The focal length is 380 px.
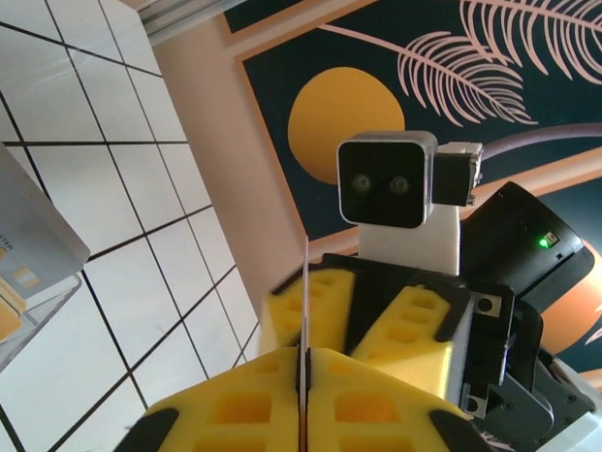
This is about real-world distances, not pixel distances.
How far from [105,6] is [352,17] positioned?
33.9 cm

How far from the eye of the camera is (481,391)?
174 mm

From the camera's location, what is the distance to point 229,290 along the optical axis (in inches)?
21.71

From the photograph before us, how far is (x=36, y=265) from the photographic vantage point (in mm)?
190

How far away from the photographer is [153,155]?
468 mm

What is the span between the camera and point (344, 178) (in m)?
0.184

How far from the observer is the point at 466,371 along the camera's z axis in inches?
6.71

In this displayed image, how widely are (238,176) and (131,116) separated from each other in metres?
0.217

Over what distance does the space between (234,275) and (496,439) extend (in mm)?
415

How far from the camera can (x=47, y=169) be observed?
0.993 ft

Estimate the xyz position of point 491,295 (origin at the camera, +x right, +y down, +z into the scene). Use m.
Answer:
(0.086, 0.031, 0.173)

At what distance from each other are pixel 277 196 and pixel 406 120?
0.773 feet

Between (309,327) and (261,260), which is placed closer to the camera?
(309,327)

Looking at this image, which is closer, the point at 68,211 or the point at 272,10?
the point at 68,211

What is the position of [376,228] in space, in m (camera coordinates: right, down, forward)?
(0.037, 0.001, 0.188)

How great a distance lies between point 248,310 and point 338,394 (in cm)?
54.1

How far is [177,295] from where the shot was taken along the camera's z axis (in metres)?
0.424

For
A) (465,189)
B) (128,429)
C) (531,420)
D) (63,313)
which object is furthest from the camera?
(128,429)

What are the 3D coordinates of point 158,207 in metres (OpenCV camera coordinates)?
(-0.165, -0.022, 0.442)

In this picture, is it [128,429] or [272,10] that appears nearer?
[128,429]

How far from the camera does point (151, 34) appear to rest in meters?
0.589

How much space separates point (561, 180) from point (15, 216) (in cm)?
64.5

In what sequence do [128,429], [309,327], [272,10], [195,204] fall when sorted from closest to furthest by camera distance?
1. [309,327]
2. [128,429]
3. [195,204]
4. [272,10]
